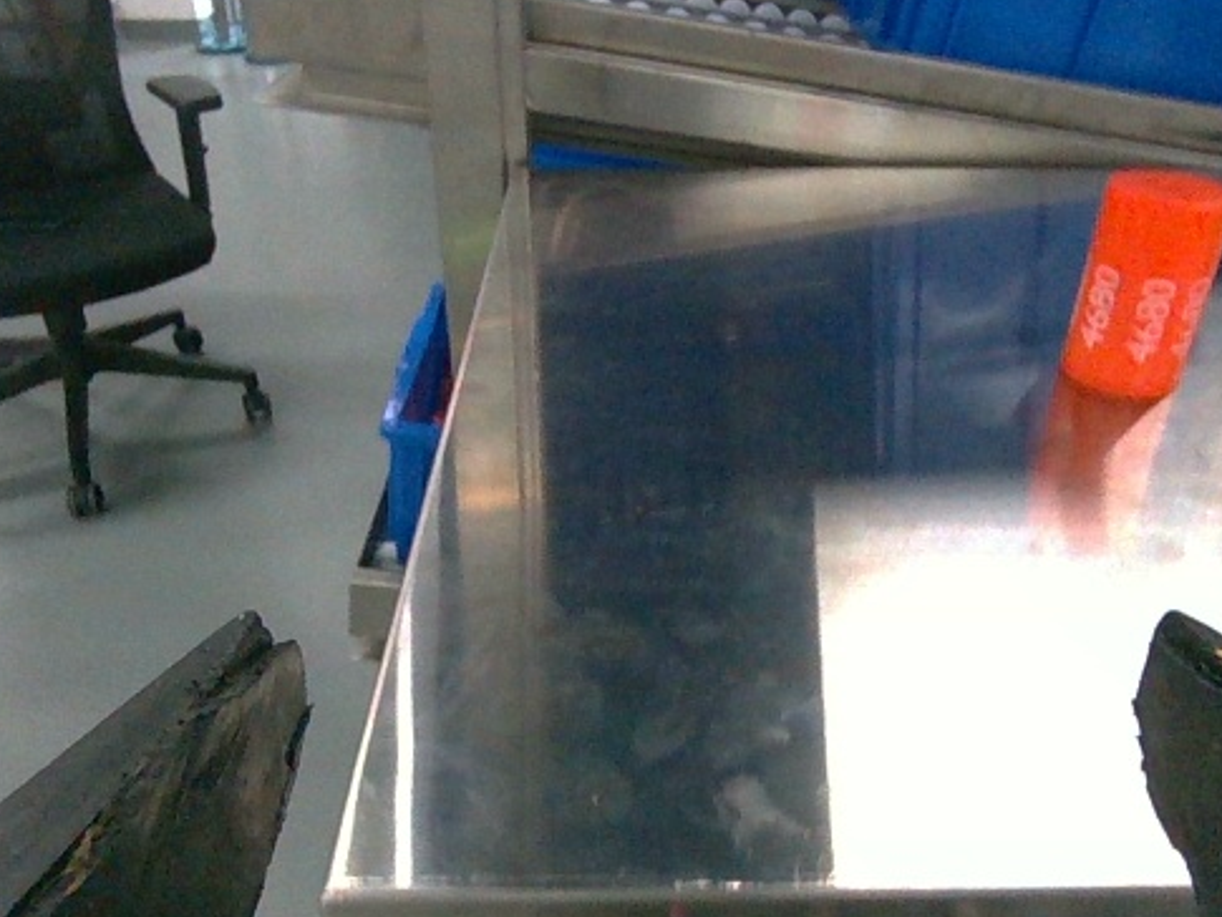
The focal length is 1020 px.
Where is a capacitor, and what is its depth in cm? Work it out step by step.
Pixel: (1150, 280)
Edge pixels: (1088, 267), (1206, 301)
Size in the image = √((1206 - 1088)² + (301 - 267)²) = 123 px
Physical size ≈ 4.6 cm
Depth = focal length · physical size / size in the image = 1020 · 4.6 / 123 = 38.1 cm
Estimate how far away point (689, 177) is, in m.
0.682
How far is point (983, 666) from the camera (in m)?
0.282
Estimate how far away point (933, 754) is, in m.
0.254
